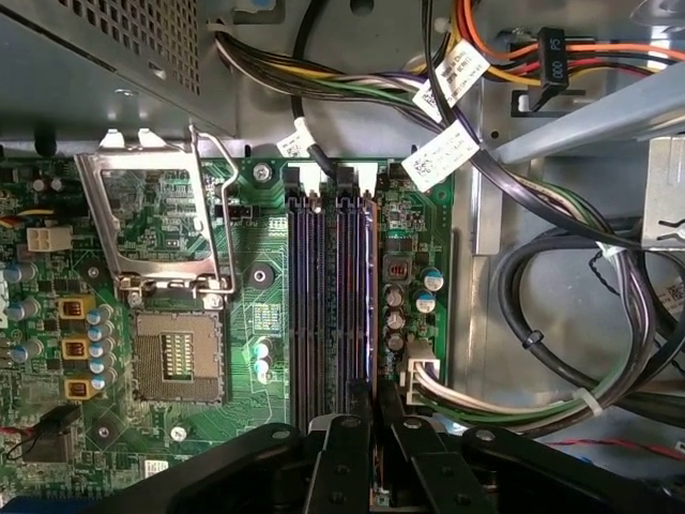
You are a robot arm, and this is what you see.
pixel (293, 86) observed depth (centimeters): 16.6
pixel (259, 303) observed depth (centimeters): 18.4
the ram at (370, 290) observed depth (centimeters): 16.8
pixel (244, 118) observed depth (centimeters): 18.4
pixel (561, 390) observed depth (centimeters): 19.5
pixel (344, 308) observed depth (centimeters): 17.7
